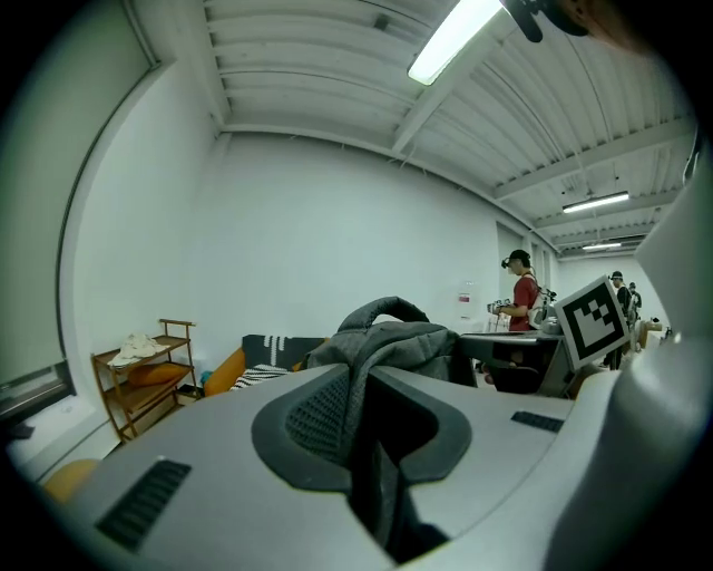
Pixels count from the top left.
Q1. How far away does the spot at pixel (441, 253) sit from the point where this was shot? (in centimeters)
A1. 240.1 cm

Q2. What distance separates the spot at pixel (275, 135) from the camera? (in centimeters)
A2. 172.6 cm

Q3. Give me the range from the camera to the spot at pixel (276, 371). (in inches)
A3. 57.9 in

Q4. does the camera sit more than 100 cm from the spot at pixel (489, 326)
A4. yes

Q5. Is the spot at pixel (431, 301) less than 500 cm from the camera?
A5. yes

